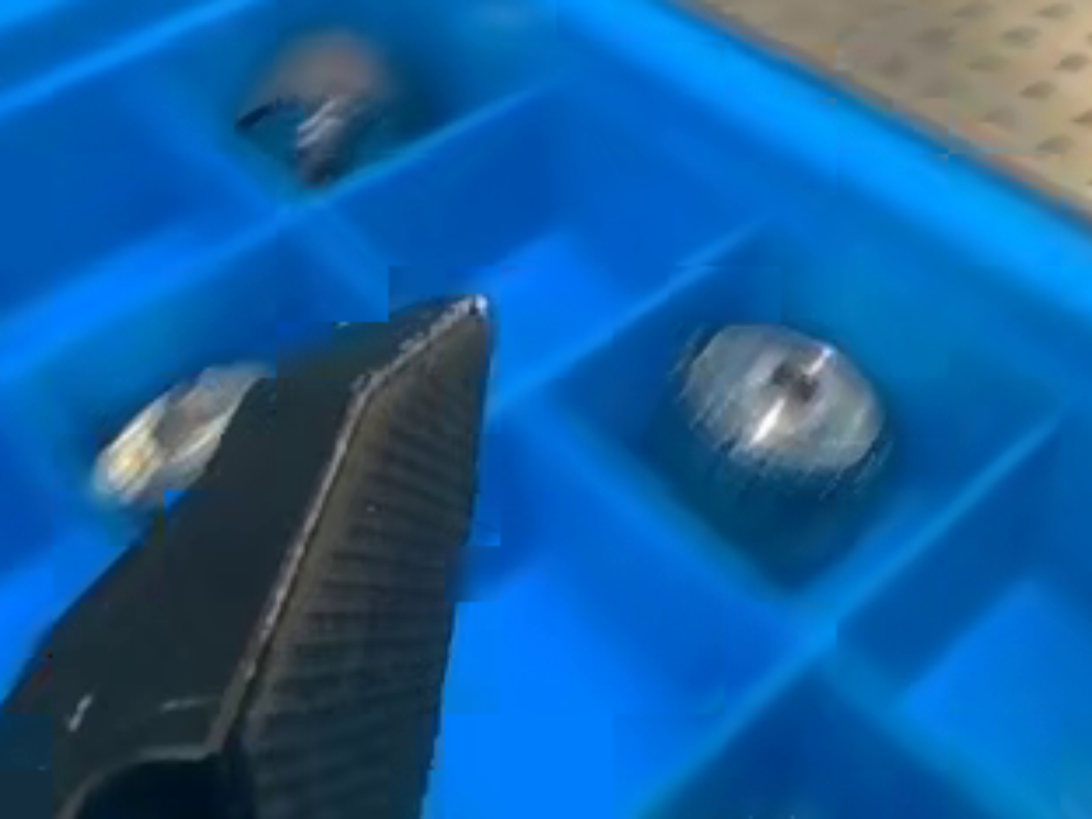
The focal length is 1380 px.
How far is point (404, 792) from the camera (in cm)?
7.9
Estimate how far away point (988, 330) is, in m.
0.200
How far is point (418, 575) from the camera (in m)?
0.084
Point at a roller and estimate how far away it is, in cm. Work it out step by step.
Pixel: (782, 404)
Edge pixels: (680, 406), (883, 406)
Size in pixels = 883 - 680 = 203 px
True size ≈ 3.1 cm
Distance from the camera = focal length × true size / size in pixels = 1380 × 3.1 / 203 = 21.1 cm
